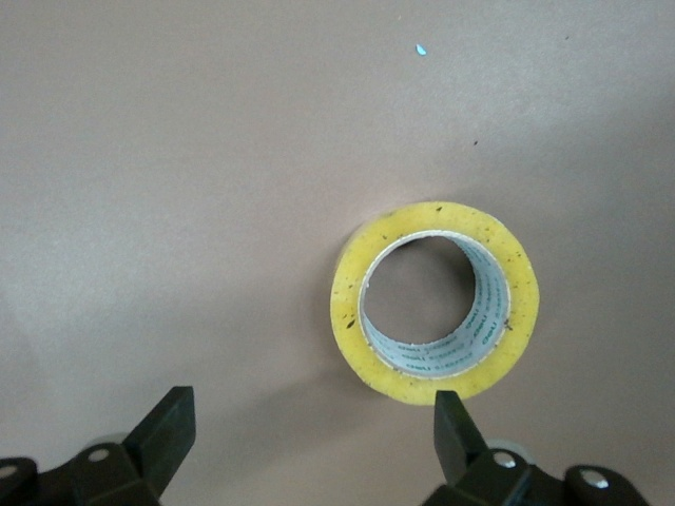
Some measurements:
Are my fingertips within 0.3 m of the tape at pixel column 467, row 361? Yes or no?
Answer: Yes.
